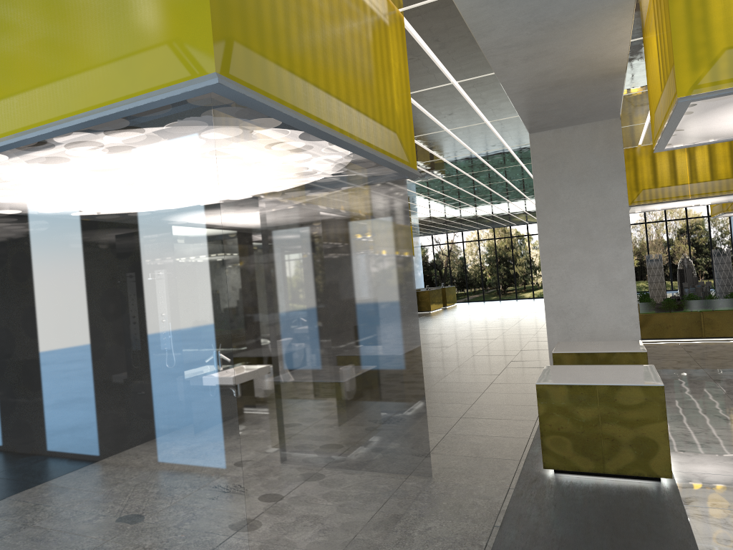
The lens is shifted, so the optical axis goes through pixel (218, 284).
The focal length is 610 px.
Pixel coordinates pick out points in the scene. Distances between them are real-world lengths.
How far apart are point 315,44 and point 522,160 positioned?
16371 millimetres

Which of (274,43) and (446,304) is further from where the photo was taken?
(446,304)

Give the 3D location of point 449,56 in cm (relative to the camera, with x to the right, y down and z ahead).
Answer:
(358, -350, 940)

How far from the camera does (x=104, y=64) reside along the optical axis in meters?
4.24

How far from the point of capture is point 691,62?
614cm

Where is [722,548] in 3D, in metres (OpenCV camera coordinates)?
(4.39, 2.31, 5.33)

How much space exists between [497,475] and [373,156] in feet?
14.4

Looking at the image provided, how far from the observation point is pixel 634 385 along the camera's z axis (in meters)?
6.98

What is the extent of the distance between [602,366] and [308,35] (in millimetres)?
6369

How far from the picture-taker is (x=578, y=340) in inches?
492

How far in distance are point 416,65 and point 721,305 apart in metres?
14.8

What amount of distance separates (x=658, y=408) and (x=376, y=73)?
4.90 metres

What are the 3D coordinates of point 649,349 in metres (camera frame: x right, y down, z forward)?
(12.02, 1.83, 17.03)

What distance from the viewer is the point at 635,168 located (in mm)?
18365

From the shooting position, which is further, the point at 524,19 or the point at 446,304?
the point at 446,304

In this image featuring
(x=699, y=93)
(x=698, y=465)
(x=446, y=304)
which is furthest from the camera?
(x=446, y=304)

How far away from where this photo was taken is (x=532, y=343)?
67.2 feet

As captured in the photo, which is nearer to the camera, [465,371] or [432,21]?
[432,21]

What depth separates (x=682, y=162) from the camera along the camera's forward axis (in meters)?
17.8

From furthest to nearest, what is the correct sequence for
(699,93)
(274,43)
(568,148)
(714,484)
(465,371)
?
1. (465,371)
2. (568,148)
3. (714,484)
4. (699,93)
5. (274,43)

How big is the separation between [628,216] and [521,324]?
56.0 ft

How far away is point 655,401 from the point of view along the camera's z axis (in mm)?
6882

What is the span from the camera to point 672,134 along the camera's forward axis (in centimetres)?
797
